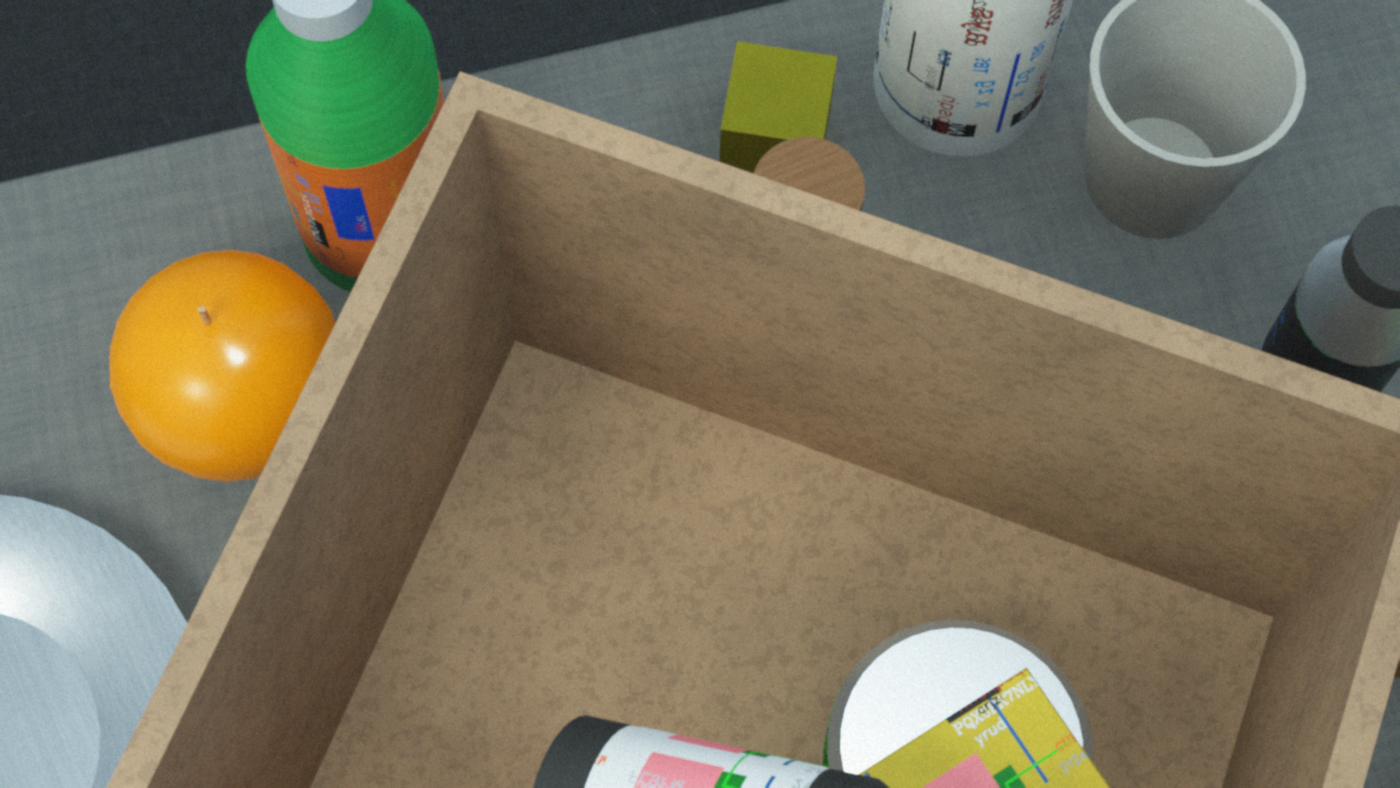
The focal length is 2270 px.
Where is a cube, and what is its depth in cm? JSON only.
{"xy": [774, 101], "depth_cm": 81.0}
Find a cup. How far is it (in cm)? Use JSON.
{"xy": [1185, 107], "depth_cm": 83.7}
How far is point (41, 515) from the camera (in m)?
0.772
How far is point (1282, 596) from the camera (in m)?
0.755
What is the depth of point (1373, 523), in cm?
64.8
